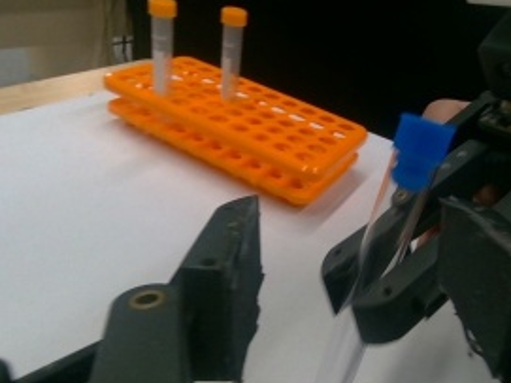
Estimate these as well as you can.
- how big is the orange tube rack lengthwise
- My estimate is 25 cm.
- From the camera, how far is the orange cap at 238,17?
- Approximately 35 cm.
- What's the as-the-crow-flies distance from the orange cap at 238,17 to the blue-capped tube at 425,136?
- 30 cm
